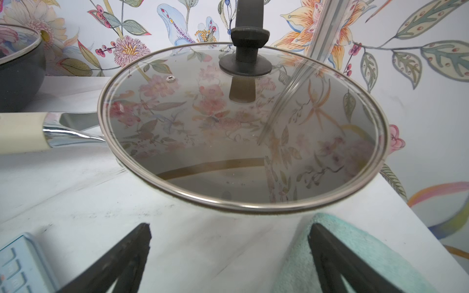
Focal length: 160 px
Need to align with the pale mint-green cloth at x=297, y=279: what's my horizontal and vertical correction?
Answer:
Right: 2.3 inches and down: 3.1 inches
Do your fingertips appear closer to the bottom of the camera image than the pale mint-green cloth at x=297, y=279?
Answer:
No
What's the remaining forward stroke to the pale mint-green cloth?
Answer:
0.6 inches
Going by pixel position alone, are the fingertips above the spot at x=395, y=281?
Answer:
Yes
